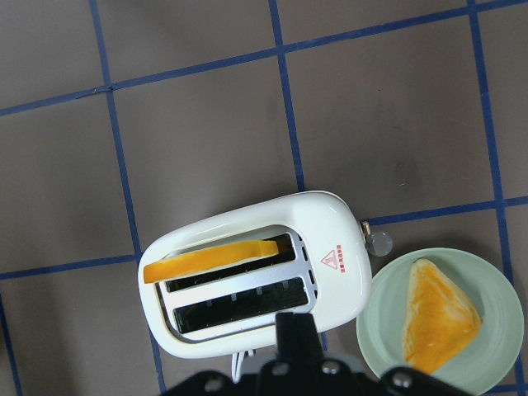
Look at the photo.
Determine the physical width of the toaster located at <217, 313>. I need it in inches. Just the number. 5.1
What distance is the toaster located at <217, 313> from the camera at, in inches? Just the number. 15.6
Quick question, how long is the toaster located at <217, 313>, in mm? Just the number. 220
